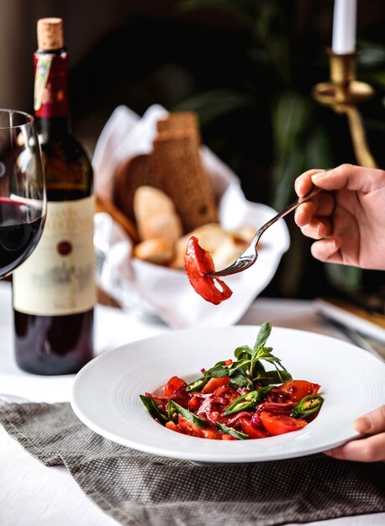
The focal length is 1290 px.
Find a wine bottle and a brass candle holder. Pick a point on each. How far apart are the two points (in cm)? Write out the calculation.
Wine bottle: pixel (63, 235), depth ≈ 107.9 cm
Brass candle holder: pixel (347, 101), depth ≈ 124.4 cm
Difference across the image ≈ 29.0 cm
Depth difference = 124.4 - 107.9 = 16.5 cm
Total distance = √(difference across the image² + depth difference²) = √(29.0² + 16.5²) = 33.4 cm
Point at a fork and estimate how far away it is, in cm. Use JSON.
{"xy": [254, 244], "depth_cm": 100.4}
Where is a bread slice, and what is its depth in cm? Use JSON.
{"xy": [184, 177], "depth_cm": 134.9}
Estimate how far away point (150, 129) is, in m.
1.398
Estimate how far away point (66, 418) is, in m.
1.028
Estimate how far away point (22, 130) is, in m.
0.966
